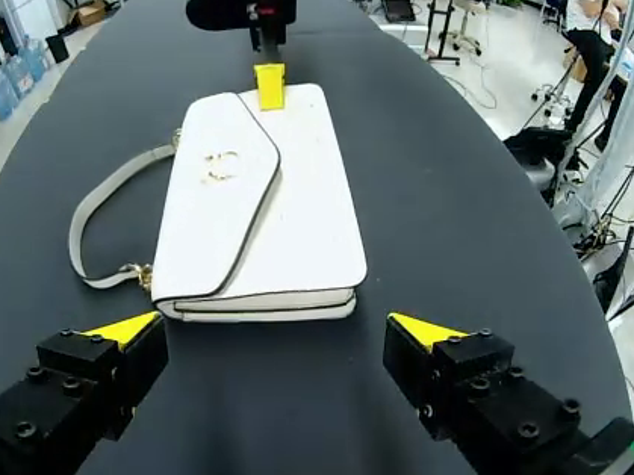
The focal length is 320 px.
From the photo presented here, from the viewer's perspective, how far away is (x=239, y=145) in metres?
0.24

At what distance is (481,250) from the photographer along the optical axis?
0.869 ft

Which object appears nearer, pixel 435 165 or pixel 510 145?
pixel 435 165

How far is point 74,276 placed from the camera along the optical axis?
0.753ft

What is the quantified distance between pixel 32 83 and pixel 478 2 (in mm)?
4272

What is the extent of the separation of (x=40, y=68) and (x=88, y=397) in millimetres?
3914

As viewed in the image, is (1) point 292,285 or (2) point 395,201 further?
(2) point 395,201

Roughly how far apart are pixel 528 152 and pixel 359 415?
1.13 metres

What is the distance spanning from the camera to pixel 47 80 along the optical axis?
2.11 meters

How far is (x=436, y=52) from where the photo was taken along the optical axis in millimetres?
2105

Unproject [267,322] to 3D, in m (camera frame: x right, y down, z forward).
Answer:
(-0.035, 0.062, 0.225)

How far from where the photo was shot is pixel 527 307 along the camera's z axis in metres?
0.23

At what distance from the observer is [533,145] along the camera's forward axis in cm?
91.7

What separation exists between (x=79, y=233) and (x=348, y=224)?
25.6 cm

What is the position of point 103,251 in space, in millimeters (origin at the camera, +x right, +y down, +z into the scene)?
(-193, 17, 246)

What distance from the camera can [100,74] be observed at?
448 mm

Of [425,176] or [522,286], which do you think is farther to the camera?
[425,176]

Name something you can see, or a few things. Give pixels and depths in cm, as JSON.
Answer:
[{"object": "bag", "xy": [267, 203], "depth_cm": 21.4}, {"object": "strap", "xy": [76, 233], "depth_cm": 25.0}]
